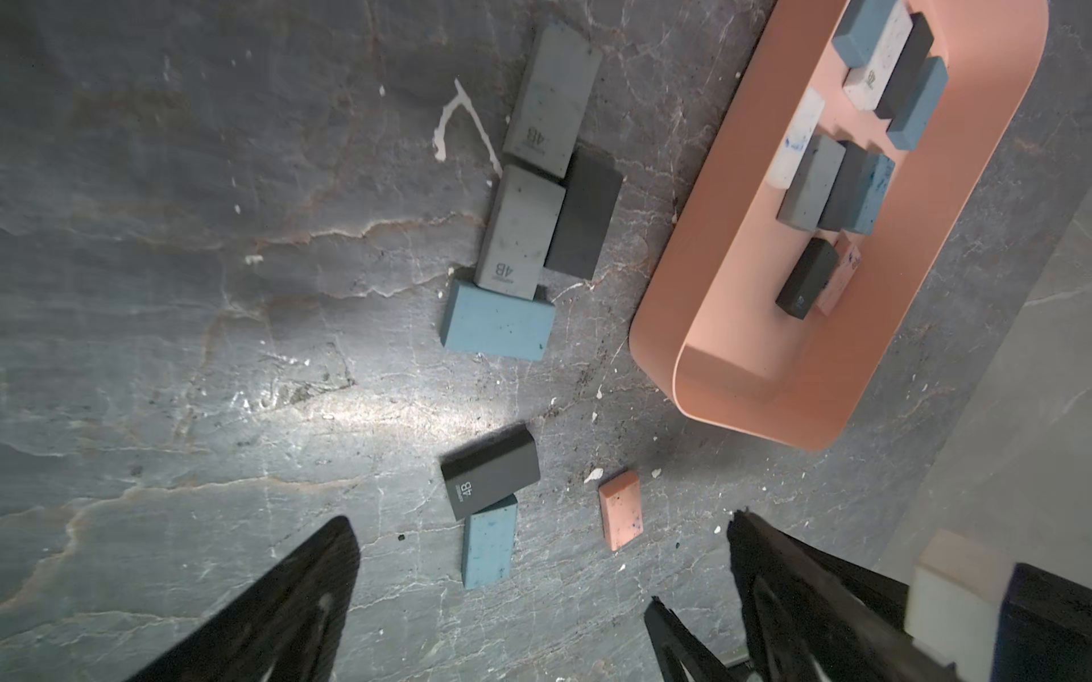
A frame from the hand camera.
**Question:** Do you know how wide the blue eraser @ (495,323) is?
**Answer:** Roughly 2.4 centimetres

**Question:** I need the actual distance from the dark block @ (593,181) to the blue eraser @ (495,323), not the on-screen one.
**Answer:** Roughly 6.7 centimetres

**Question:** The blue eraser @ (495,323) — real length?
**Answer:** Roughly 4.5 centimetres

